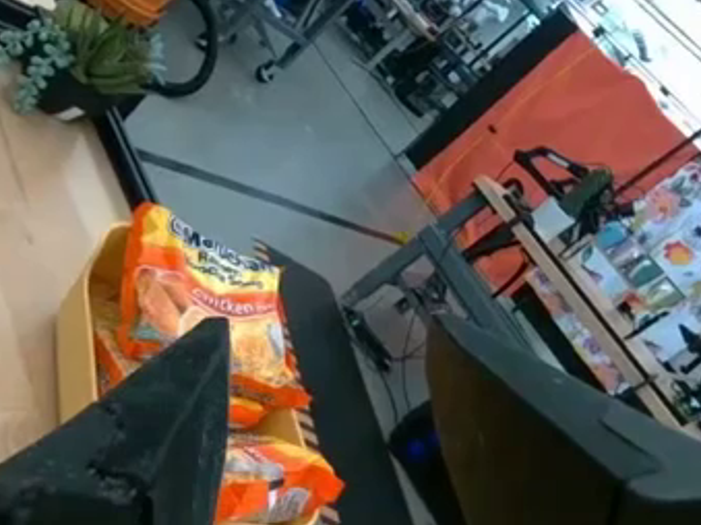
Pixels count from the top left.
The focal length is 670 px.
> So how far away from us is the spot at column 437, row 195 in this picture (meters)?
5.096 m
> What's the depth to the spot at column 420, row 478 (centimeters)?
250.9 cm
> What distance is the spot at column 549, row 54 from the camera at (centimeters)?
484.5 cm
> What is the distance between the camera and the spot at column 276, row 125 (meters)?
3.845 m
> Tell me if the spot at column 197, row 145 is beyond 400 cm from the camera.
no
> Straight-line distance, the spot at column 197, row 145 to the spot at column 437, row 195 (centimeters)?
260.0 cm
